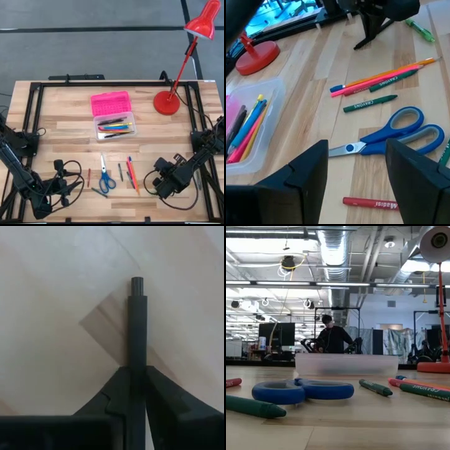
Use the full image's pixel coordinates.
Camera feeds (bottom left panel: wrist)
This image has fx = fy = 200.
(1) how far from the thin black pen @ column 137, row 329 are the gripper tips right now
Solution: 26 mm
